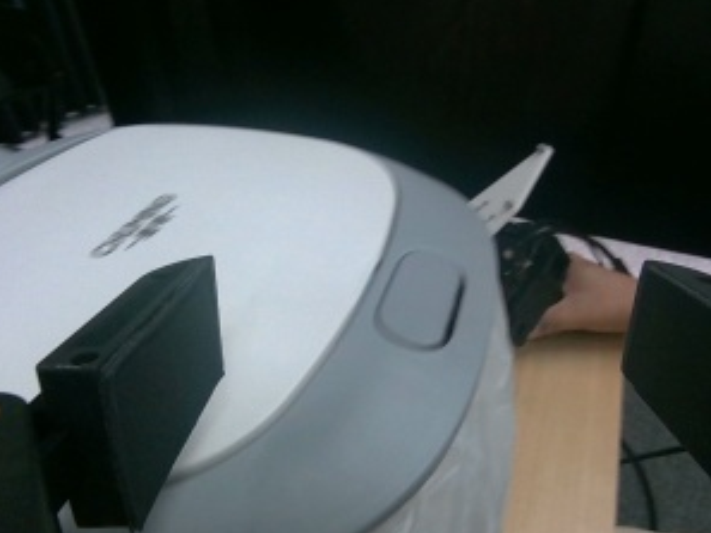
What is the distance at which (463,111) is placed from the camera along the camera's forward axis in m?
1.18

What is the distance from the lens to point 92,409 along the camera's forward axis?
0.214 feet

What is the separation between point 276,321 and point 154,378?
6.8cm

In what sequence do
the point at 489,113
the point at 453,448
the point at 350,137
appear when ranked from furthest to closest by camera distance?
the point at 350,137 → the point at 489,113 → the point at 453,448

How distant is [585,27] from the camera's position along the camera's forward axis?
984mm

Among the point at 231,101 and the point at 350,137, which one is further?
the point at 231,101

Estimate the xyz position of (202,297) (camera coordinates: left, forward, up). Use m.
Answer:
(0.027, 0.093, -0.006)

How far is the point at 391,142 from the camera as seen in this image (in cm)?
130.3

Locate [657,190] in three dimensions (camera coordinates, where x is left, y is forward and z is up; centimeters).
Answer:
(-64.0, 107.3, 16.2)

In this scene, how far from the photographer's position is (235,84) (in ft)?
4.67

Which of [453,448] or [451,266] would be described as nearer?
[453,448]

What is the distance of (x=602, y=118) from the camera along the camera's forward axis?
1.05 metres

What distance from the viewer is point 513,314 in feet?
1.35

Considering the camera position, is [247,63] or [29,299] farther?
[247,63]

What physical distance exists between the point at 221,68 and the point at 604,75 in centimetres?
95.8

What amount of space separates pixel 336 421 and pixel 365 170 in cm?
11.6

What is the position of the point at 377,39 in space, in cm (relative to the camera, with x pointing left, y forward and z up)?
(-5.0, 118.5, 51.8)

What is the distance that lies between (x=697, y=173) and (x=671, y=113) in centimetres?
13.9

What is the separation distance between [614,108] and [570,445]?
2.865ft

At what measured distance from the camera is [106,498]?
6.9cm

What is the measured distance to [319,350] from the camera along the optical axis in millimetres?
135

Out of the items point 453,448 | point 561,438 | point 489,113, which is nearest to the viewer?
point 453,448

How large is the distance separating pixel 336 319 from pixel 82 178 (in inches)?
5.10
